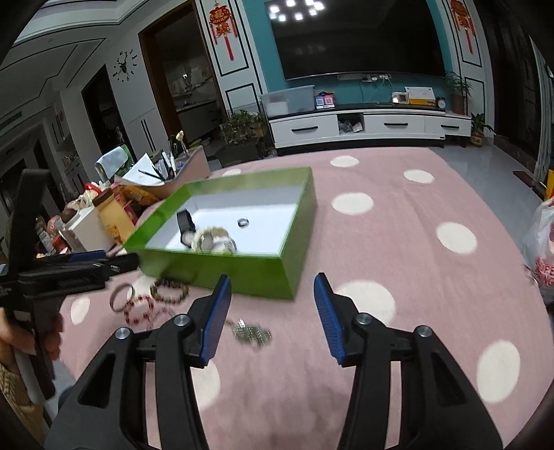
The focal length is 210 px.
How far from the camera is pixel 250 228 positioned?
0.366 meters

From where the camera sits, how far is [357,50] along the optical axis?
53.40 inches

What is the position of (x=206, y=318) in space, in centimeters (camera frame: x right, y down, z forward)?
(-2.8, 3.9, 7.9)

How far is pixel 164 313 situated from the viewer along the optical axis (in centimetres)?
25.0

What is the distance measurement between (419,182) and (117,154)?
90.7cm

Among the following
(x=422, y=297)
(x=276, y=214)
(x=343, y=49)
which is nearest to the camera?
(x=422, y=297)

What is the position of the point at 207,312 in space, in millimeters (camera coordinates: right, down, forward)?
(-29, 38, 83)

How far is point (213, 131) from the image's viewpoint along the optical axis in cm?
362.3

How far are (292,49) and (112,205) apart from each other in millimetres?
2020

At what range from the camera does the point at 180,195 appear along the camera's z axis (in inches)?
16.59

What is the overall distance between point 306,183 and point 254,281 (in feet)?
0.506

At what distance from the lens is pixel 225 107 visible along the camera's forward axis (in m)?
2.026

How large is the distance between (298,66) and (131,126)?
243.0 cm

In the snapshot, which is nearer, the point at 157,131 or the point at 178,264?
the point at 178,264

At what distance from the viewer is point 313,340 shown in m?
0.187

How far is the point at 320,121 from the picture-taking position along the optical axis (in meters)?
1.670

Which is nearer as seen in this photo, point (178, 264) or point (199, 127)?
point (178, 264)
